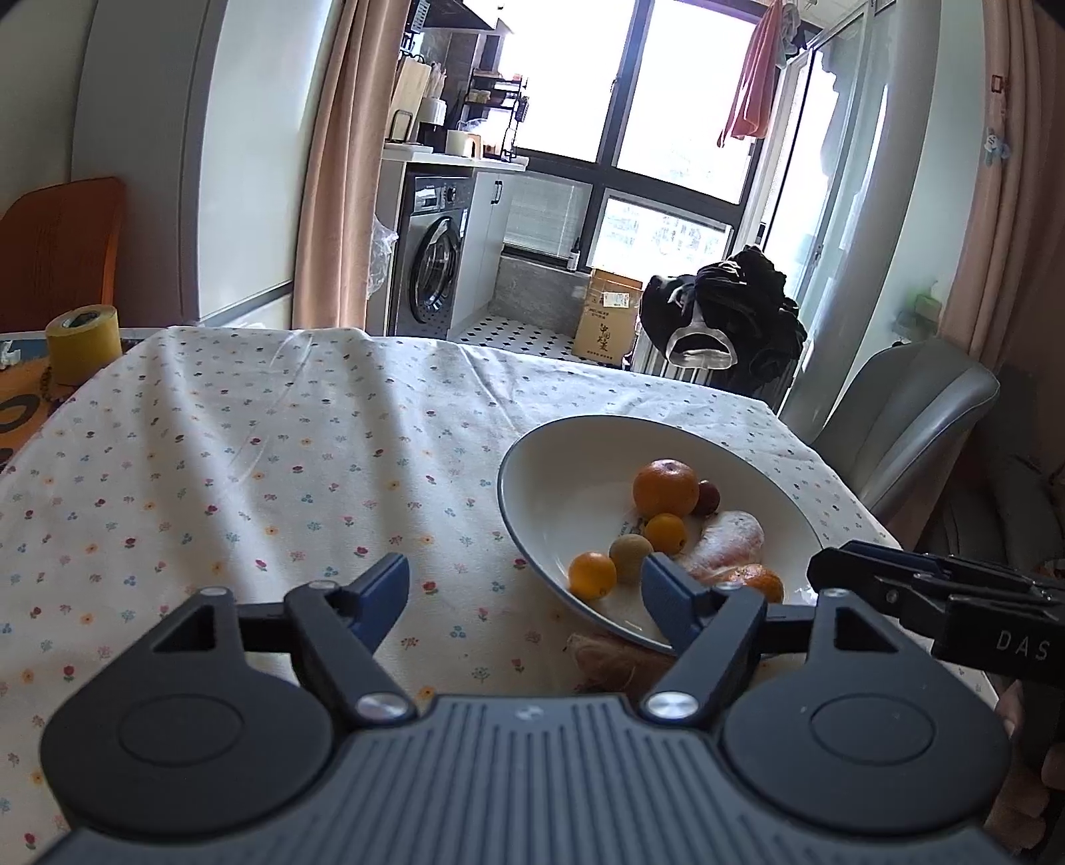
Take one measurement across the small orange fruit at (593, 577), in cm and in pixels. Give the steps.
Physical size ~ 2.5 cm
Edge pixels: (567, 577), (616, 577)
Size in pixels = 616 - 567 = 49 px
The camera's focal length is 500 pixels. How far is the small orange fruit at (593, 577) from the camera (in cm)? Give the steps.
Depth = focal length * physical size / size in pixels = 500 * 2.5 / 49 = 25.5 cm
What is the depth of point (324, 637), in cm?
7.4
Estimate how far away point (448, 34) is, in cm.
207.9
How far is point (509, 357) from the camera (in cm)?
50.9
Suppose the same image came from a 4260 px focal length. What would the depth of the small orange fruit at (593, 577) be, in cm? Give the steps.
Depth = focal length * physical size / size in pixels = 4260 * 2.5 / 49 = 217.3 cm
